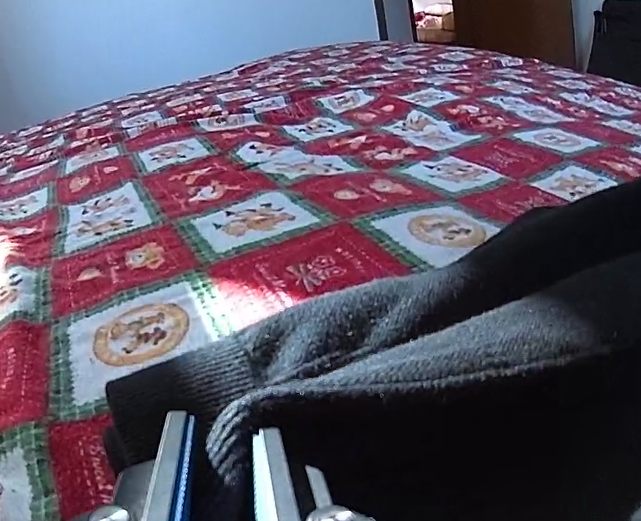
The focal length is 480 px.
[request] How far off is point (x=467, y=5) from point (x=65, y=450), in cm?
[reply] I'd say 343.8 centimetres.
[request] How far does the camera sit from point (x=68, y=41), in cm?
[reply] I'd say 186.3 centimetres.
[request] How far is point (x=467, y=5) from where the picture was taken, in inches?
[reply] It's about 112.1 inches away.
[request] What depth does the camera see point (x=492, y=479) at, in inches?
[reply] Point (x=492, y=479) sits about 5.0 inches away.
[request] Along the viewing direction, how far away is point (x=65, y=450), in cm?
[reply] Approximately 16.0 centimetres.
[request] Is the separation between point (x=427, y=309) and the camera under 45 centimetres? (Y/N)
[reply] Y
